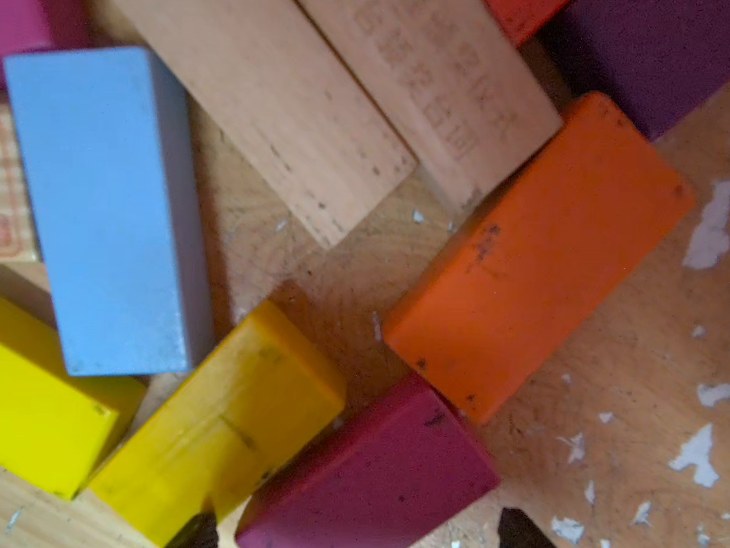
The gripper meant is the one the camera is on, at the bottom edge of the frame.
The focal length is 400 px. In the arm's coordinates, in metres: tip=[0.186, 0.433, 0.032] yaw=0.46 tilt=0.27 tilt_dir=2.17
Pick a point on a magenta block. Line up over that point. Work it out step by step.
Magenta block: pixel (405, 467)
Where the gripper would land: (362, 533)
Offset right in the image ~ 0.009 m
Offset up in the image ~ 0.019 m
Image right, in the arm's axes = (cos(yaw), sin(yaw)) = (cos(0.46), sin(0.46)) = (0.896, 0.444)
Image up, in the arm's axes = (-sin(yaw), cos(yaw)) = (-0.444, 0.896)
Move = offset right * image right + offset up * image up = 0.009 * (0.896, 0.444) + 0.019 * (-0.444, 0.896) = (0.000, 0.021) m
Goal = tip + move = (0.186, 0.433) + (0.000, 0.021) = (0.186, 0.454) m
Length of the move = sqrt(0.000**2 + 0.021**2) = 0.021 m
Lined up before the move (within 0.02 m)? 0.021 >= 0.02, so no
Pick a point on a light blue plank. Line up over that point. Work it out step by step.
Light blue plank: pixel (102, 102)
Where the gripper would land: (362, 533)
Offset right in the image ~ -0.049 m
Offset up in the image ~ 0.088 m
Image right, in the arm's axes = (cos(yaw), sin(yaw)) = (cos(0.46), sin(0.46)) = (0.896, 0.444)
Image up, in the arm's axes = (-sin(yaw), cos(yaw)) = (-0.444, 0.896)
Move = offset right * image right + offset up * image up = -0.049 * (0.896, 0.444) + 0.088 * (-0.444, 0.896) = (-0.083, 0.057) m
Goal = tip + move = (0.186, 0.433) + (-0.083, 0.057) = (0.103, 0.490) m
Length of the move = sqrt((-0.083)**2 + 0.057**2) = 0.101 m
Lined up before the move (within 0.02 m)? 0.101 >= 0.02, so no
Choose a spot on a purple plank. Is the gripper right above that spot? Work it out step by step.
Purple plank: pixel (665, 25)
Where the gripper would land: (362, 533)
Offset right in the image ~ 0.053 m
Offset up in the image ~ 0.100 m
Image right, in the arm's axes = (cos(yaw), sin(yaw)) = (cos(0.46), sin(0.46)) = (0.896, 0.444)
Image up, in the arm's axes = (-sin(yaw), cos(yaw)) = (-0.444, 0.896)
Move = offset right * image right + offset up * image up = 0.053 * (0.896, 0.444) + 0.100 * (-0.444, 0.896) = (0.003, 0.113) m
Goal = tip + move = (0.186, 0.433) + (0.003, 0.113) = (0.189, 0.546) m
Length of the move = sqrt(0.003**2 + 0.113**2) = 0.113 m
Lined up (within 0.02 m)? 0.113 >= 0.02, so no
